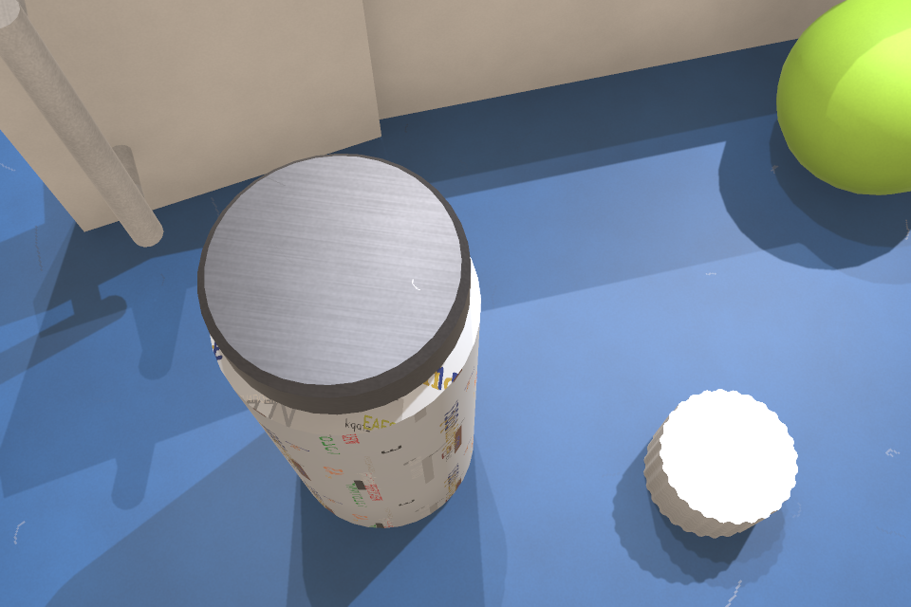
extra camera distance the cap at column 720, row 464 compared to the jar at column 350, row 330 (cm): 10.3
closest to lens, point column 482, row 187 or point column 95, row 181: point column 95, row 181
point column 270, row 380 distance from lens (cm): 16.7
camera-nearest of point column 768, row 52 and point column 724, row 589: point column 724, row 589
